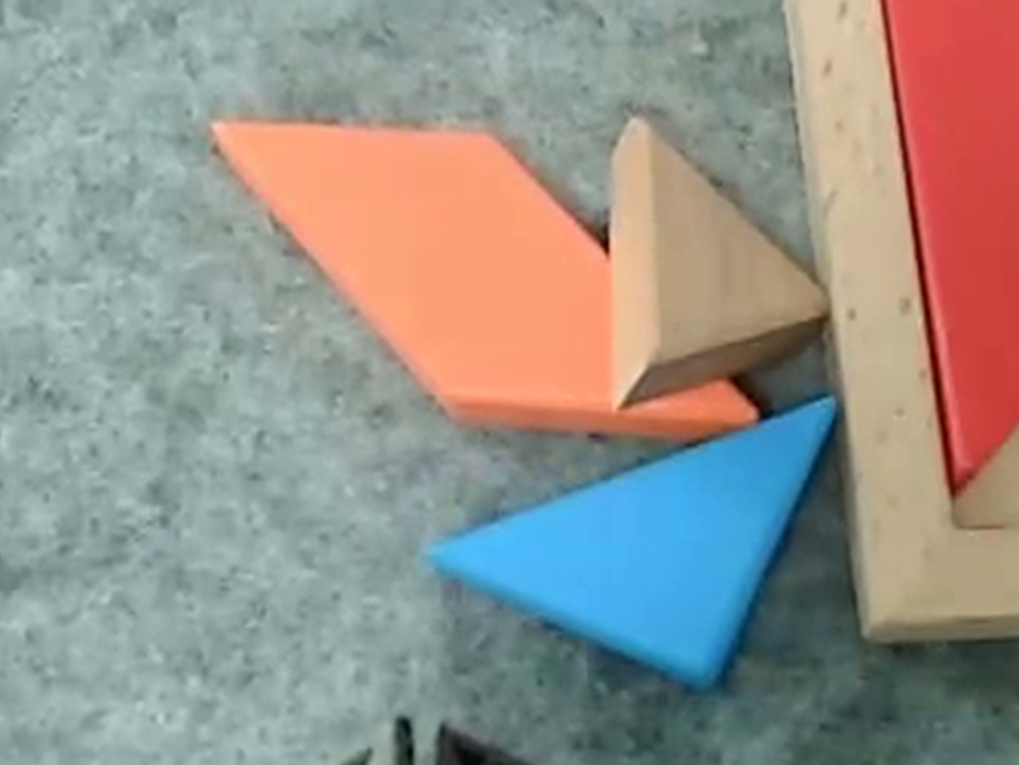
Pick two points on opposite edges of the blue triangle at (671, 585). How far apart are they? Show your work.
Physical size ≈ 2.5 cm
Opposite edges: (627, 468), (708, 683)
Size in the image = √((708 − 627)² + (683 − 468)²) = 230 px
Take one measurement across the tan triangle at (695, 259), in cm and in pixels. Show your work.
Physical size ≈ 2.1 cm
Opposite edges: (609, 262), (792, 256)
Size in the image = √((792 − 609)² + (262 − 256)²) = 183 px
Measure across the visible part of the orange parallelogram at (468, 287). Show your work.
Physical size ≈ 2.6 cm
Opposite edges: (399, 356), (558, 199)
Size in the image = √((558 − 399)² + (356 − 199)²) = 223 px
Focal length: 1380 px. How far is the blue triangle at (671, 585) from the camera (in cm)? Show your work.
Distance from the camera = focal length × physical size / size in the image = 1380 × 2.5 / 230 = 15.0 cm
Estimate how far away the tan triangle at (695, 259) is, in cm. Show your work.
Distance from the camera = focal length × physical size / size in the image = 1380 × 2.1 / 183 = 15.8 cm
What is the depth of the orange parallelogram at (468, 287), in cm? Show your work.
Distance from the camera = focal length × physical size / size in the image = 1380 × 2.6 / 223 = 16.1 cm
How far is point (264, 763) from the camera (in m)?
0.155
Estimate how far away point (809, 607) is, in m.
0.154
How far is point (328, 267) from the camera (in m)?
0.160
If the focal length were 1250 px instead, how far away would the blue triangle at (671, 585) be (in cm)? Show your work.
Distance from the camera = focal length × physical size / size in the image = 1250 × 2.5 / 230 = 13.6 cm
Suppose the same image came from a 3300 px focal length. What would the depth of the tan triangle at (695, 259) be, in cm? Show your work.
Distance from the camera = focal length × physical size / size in the image = 3300 × 2.1 / 183 = 37.9 cm
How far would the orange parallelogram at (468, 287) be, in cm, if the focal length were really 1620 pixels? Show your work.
Distance from the camera = focal length × physical size / size in the image = 1620 × 2.6 / 223 = 18.9 cm
